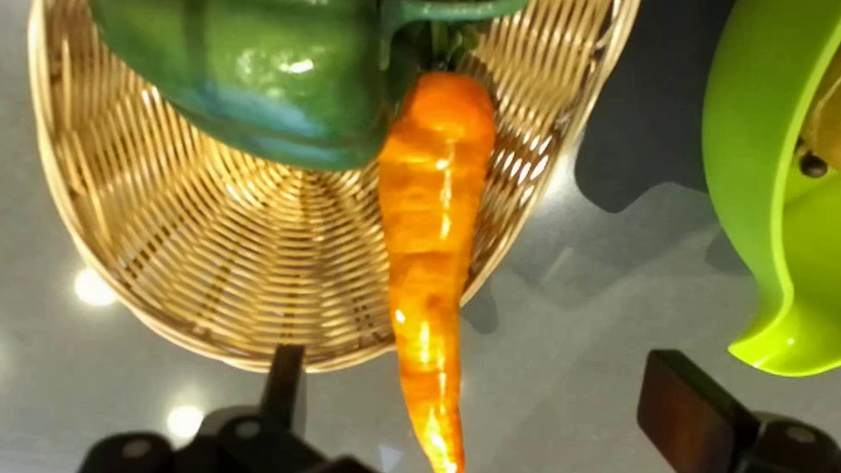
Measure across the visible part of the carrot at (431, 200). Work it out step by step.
Actual size ≈ 12.1 cm
Edge pixels: (411, 422), (444, 73)
Apparent size = √((444 − 411)² + (422 − 73)²) = 351 px
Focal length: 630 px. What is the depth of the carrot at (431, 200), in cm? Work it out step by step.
Depth = focal length × actual size / apparent size = 630 × 12.1 / 351 = 21.7 cm
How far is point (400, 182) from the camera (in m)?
0.209
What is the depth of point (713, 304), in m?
0.325
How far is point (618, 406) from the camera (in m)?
0.365
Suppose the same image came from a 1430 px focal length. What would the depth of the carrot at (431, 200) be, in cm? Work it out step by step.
Depth = focal length × actual size / apparent size = 1430 × 12.1 / 351 = 49.3 cm
